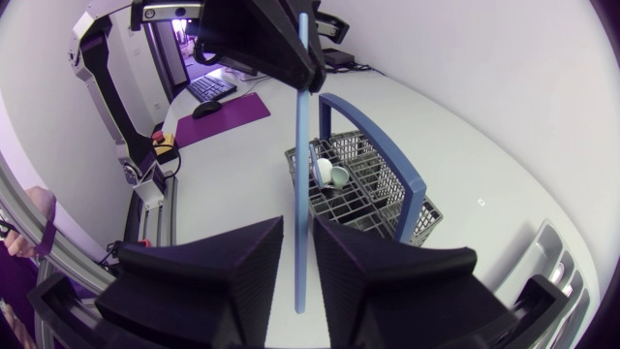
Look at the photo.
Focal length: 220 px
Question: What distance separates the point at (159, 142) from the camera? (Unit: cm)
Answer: 57.1 cm.

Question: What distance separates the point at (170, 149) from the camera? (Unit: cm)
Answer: 58.1 cm.

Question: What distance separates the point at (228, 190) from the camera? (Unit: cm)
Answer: 47.6 cm.

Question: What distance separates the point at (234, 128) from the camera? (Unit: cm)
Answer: 68.1 cm.

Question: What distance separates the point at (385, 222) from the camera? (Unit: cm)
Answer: 23.7 cm.

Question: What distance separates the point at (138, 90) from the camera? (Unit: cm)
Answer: 215.3 cm.

